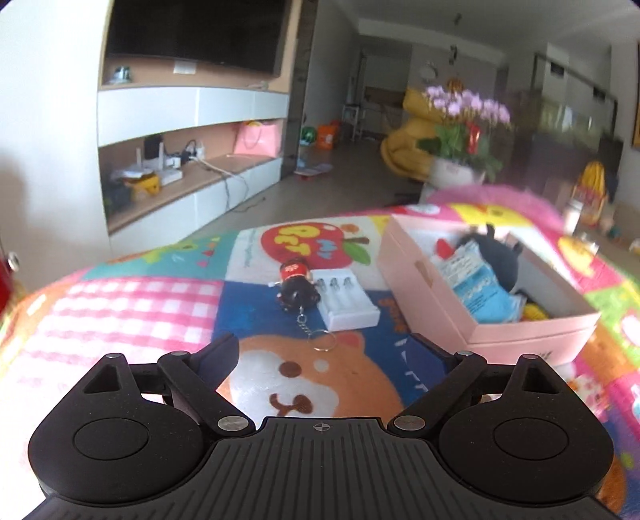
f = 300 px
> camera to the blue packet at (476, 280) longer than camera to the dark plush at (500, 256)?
no
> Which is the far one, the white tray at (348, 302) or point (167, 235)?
Probably point (167, 235).
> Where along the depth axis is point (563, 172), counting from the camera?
Point (563, 172) sits about 1.628 m away.
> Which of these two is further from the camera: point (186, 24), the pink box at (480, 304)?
That's point (186, 24).
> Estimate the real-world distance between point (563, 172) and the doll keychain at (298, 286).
Looks like 2.402 m.
